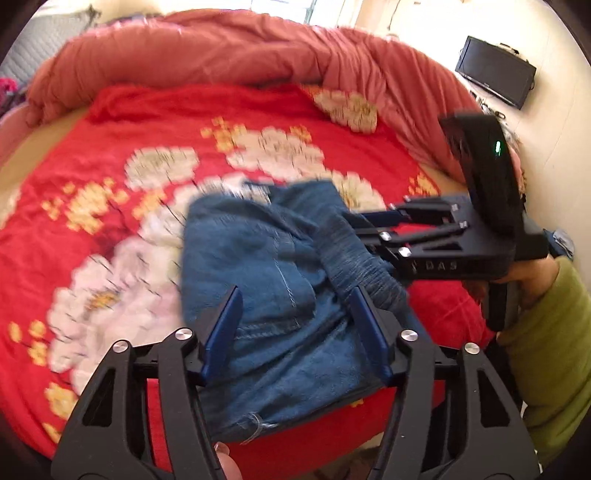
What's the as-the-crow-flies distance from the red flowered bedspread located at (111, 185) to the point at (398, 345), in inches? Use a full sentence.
From the red flowered bedspread located at (111, 185) to the point at (398, 345) it is 13.1 inches.

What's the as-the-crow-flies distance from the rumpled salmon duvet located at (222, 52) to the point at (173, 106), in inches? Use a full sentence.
From the rumpled salmon duvet located at (222, 52) to the point at (173, 106) it is 7.8 inches.

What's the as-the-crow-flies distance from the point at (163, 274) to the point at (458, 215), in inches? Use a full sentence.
From the point at (163, 274) to the point at (458, 215) it is 9.4 inches.

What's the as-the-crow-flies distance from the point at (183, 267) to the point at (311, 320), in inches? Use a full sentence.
From the point at (183, 267) to the point at (311, 320) it is 3.6 inches.

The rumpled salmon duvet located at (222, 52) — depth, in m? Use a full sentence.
Seen from the camera, the rumpled salmon duvet located at (222, 52) lies at a depth of 0.406 metres.

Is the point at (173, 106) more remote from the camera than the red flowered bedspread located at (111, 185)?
Yes.

